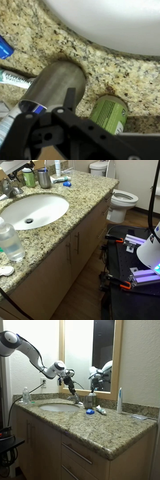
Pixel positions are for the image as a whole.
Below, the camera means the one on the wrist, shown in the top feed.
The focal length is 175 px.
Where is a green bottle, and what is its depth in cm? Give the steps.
Location: (109, 114)
Endpoints: (94, 106), (125, 121)
Size in pixels = sqrt((125 - 94)^2 + (121 - 106)^2) = 34 px
Actual size ≈ 6.4 cm
Distance = focal length * actual size / size in pixels = 175 * 6.4 / 34 = 32.9 cm
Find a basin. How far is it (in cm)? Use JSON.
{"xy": [130, 28], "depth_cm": 24.1}
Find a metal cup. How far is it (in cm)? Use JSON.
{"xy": [59, 83], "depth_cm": 27.3}
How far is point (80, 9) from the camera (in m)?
0.252
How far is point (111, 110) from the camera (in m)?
0.311
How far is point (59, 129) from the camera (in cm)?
10.9
